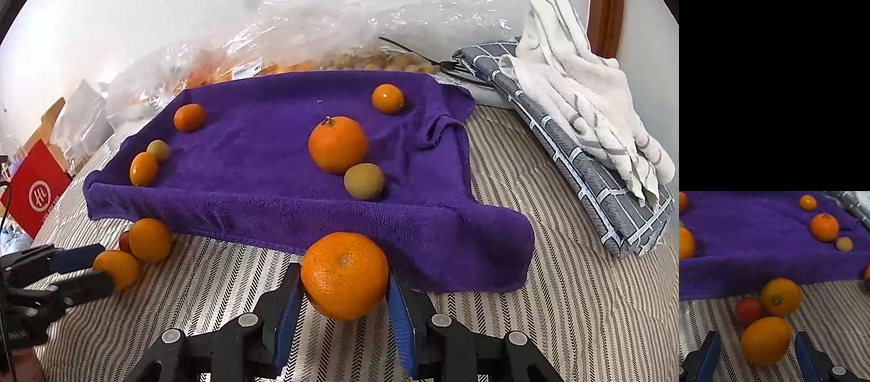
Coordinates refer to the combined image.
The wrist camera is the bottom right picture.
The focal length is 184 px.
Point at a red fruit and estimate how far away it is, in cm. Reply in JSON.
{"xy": [748, 311], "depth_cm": 13.1}
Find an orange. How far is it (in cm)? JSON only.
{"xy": [766, 340], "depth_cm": 11.1}
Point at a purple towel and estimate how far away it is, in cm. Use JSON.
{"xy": [743, 231], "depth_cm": 22.1}
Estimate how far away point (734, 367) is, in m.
0.121
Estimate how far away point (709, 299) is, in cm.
15.1
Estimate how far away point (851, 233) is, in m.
0.270
